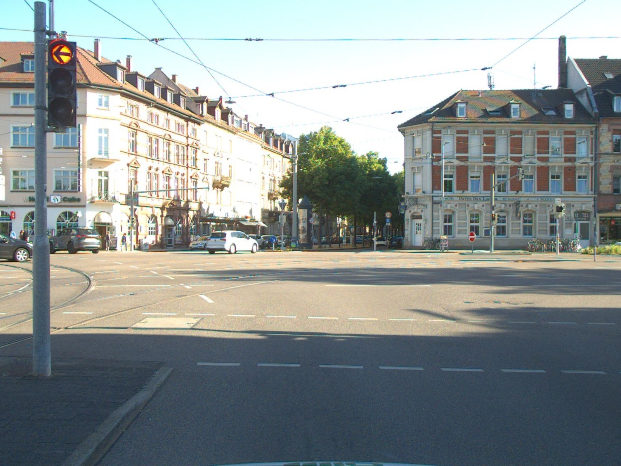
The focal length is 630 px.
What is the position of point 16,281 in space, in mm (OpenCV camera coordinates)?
(-8221, 1284, 17395)

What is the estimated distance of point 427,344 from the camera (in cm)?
853

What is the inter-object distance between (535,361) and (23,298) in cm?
1041

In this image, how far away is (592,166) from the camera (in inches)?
2307

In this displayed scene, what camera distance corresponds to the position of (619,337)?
9.38 m

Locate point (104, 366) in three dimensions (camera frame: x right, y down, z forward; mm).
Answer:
(-2190, 1350, 6621)

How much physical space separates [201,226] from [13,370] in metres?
70.8

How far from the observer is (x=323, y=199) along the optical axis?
233ft

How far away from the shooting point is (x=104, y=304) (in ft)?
39.2

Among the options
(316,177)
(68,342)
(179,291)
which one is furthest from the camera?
(316,177)

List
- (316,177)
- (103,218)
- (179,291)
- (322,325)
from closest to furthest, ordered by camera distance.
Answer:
(322,325) < (179,291) < (103,218) < (316,177)

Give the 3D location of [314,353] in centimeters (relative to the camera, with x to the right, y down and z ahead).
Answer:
(5, 142, 775)

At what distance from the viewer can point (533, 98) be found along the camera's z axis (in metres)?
61.8

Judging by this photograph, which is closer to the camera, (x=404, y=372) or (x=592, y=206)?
(x=404, y=372)

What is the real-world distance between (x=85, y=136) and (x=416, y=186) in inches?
1218

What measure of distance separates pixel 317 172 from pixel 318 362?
196ft

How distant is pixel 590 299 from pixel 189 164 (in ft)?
207

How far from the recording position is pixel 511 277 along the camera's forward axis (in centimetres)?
2010

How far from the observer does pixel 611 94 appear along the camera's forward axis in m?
59.1

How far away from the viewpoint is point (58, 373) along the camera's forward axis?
20.6 ft

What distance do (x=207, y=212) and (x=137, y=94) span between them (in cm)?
2094

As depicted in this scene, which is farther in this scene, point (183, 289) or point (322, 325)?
point (183, 289)

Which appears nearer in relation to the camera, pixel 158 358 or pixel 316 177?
pixel 158 358
